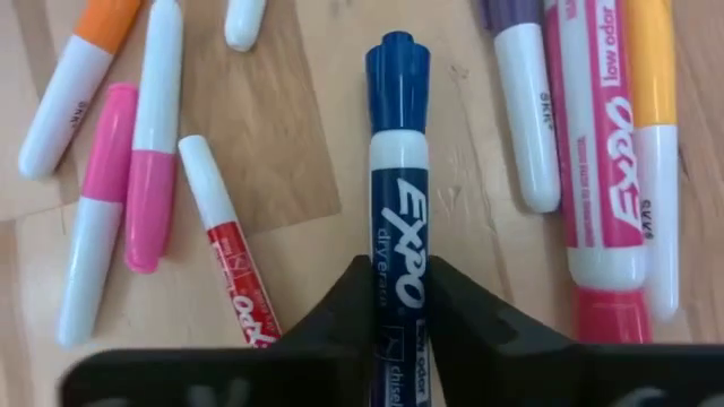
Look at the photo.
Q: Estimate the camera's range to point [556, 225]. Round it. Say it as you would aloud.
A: four inches
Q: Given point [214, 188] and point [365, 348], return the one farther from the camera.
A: point [214, 188]
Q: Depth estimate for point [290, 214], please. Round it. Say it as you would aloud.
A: four inches
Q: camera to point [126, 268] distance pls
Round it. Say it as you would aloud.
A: five inches
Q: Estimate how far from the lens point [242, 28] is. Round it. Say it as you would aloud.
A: four inches
